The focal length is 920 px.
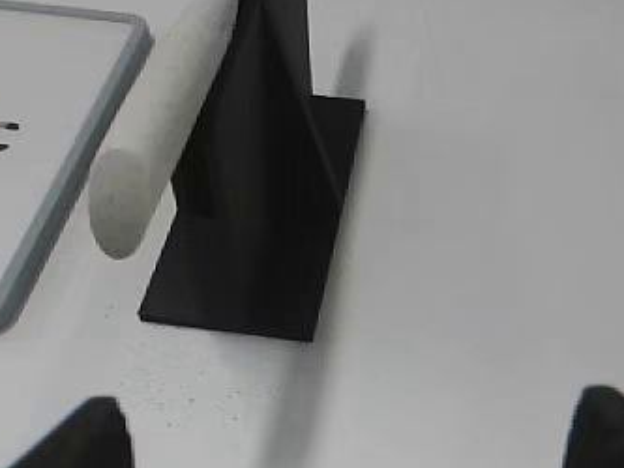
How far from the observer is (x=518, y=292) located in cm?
41.4

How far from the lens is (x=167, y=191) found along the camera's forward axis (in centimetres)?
46.5

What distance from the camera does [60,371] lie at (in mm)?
397

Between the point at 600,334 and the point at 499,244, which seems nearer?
the point at 600,334

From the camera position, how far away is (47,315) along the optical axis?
41.8 centimetres

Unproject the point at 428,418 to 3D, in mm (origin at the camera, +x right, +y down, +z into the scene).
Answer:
(48, 76, 374)

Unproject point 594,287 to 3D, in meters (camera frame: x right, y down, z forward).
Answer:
(0.129, 0.024, 0.414)

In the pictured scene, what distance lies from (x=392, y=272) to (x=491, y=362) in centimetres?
6.5

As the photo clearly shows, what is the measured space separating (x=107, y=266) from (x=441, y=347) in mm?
160

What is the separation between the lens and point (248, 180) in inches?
14.63

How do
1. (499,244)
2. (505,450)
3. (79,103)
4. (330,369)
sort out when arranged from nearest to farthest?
1. (505,450)
2. (330,369)
3. (499,244)
4. (79,103)

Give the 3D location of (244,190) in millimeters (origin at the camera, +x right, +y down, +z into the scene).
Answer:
(-27, -17, 370)

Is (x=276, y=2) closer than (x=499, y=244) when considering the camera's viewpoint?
Yes

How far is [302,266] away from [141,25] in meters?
0.203

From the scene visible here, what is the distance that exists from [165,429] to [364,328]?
9.5 centimetres

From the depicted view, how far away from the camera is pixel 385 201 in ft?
1.493

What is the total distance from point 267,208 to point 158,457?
11.6cm

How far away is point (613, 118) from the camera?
487 mm

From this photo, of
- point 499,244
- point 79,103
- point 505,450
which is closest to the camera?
point 505,450

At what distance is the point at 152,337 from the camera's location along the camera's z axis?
16.03 inches

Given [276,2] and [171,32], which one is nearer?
[171,32]

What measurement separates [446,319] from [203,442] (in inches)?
4.69

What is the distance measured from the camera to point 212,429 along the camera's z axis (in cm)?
37.6
